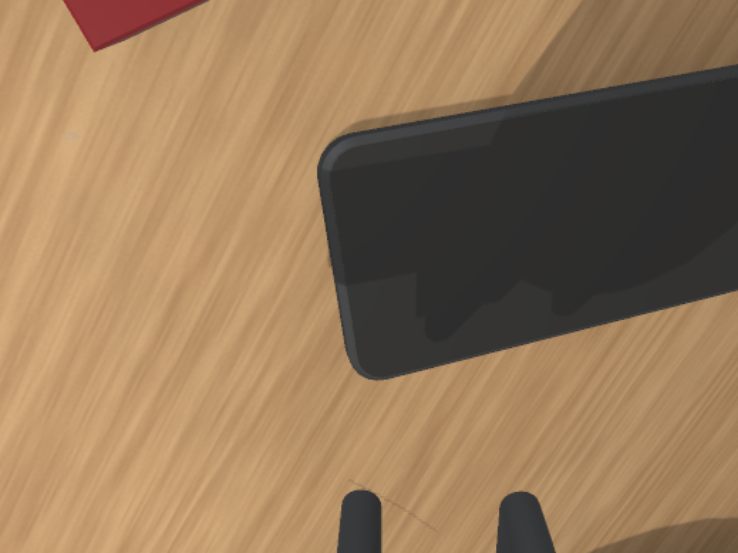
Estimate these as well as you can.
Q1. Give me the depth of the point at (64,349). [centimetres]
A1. The depth is 16.0 cm.

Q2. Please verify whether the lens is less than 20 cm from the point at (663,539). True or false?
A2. False

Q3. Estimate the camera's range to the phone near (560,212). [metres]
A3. The depth is 0.171 m.

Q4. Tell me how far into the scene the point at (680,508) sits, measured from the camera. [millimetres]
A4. 242 mm, roughly.

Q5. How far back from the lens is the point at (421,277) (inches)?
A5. Depth: 6.6 in.

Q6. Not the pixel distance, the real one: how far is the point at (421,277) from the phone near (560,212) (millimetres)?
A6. 42 mm

